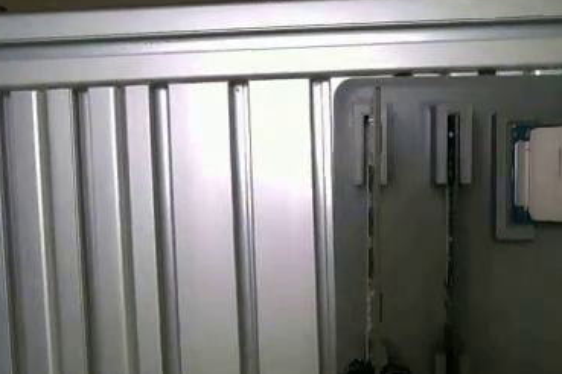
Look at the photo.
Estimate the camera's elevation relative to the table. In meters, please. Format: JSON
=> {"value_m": 0.289}
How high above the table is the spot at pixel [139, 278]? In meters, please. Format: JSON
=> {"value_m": 0.000}
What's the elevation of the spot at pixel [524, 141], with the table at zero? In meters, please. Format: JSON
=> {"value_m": 0.018}
